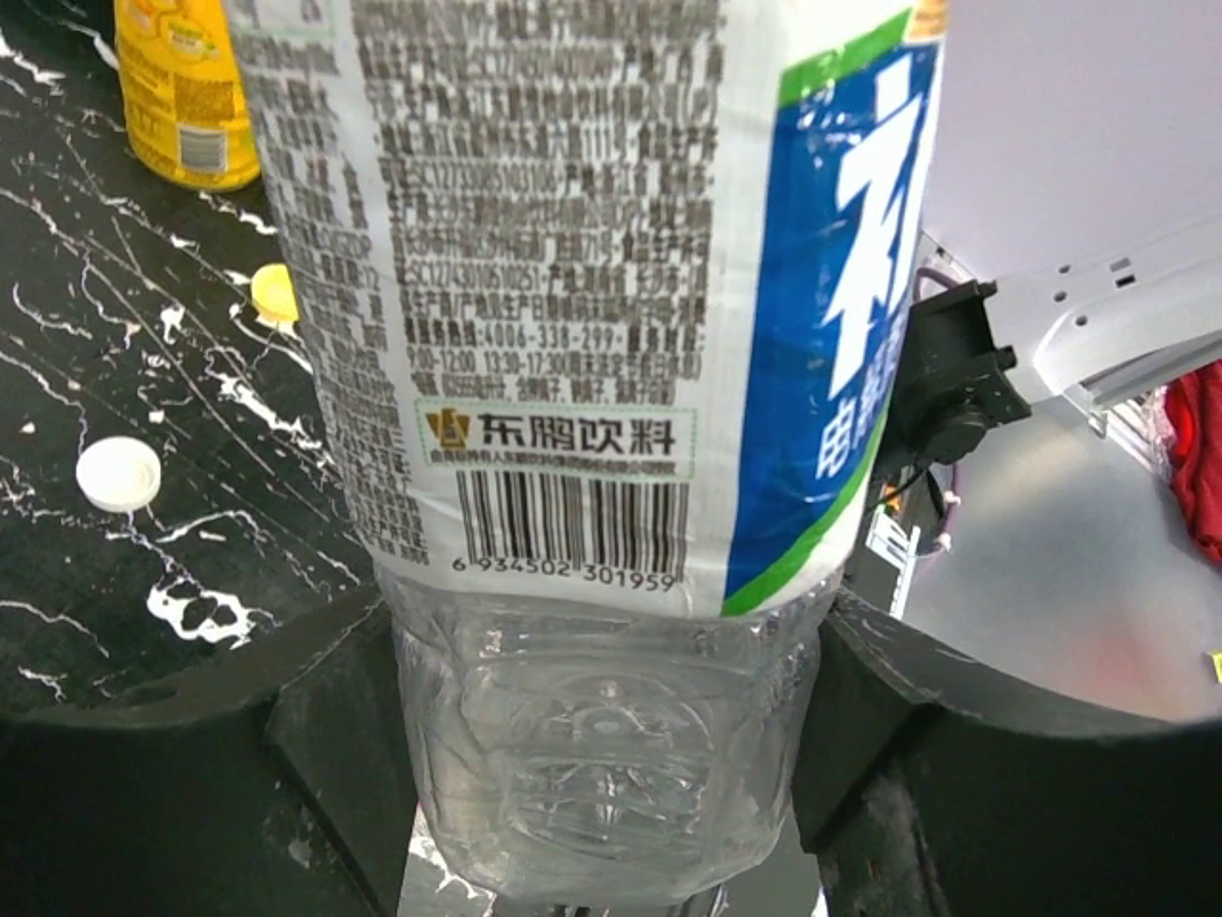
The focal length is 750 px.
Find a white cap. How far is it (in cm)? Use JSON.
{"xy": [117, 469], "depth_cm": 32.8}
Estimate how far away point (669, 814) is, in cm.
10.9
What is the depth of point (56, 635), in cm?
30.0
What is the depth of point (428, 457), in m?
0.07
